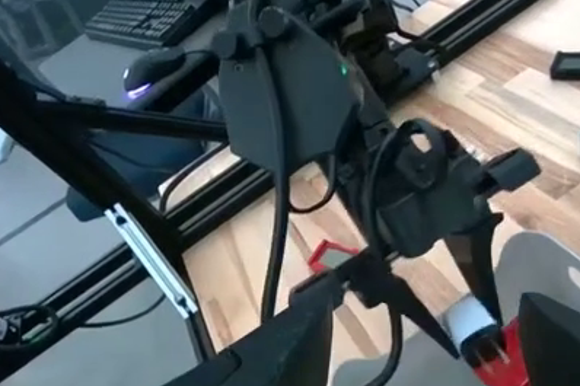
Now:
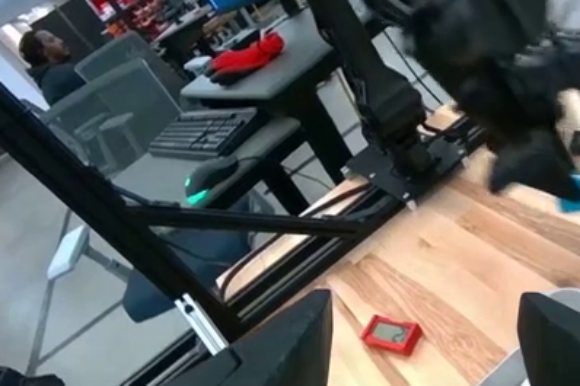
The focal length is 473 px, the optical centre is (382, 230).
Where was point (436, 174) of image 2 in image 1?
[402, 87]
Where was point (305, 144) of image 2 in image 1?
hidden
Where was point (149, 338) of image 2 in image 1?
[99, 236]
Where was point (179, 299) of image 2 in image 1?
[110, 209]
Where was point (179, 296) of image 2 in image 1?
[110, 206]
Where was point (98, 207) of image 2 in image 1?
[1, 100]
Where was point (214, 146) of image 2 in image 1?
[158, 34]
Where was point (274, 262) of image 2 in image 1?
[221, 173]
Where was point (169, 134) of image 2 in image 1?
[108, 15]
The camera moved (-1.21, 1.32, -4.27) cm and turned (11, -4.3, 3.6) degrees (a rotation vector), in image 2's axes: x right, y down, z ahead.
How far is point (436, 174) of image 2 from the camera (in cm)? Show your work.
In image 1: (402, 87)
Lens distortion: small
Without the rotation = (402, 87) rotated by (-11, 4.3, -3.6) degrees = (430, 179)
Disparity in x = 430 - 436 = -6 px, too small to triangulate
Estimated depth ≈ 70.7 cm
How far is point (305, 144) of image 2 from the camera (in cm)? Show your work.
In image 1: hidden, so can't triangulate
Estimated depth ≈ 112.6 cm
